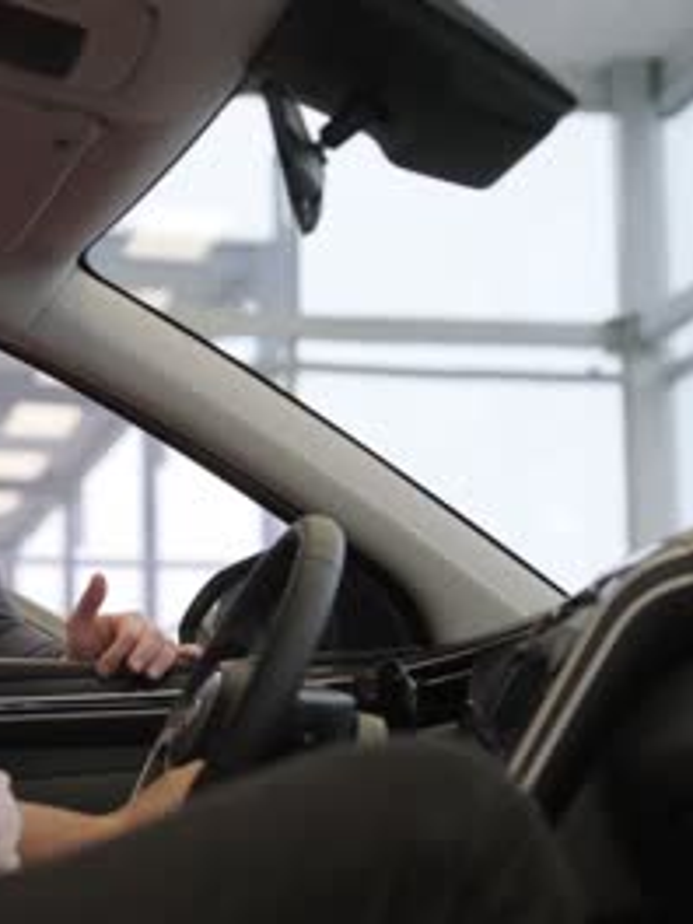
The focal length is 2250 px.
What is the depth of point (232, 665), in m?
1.647
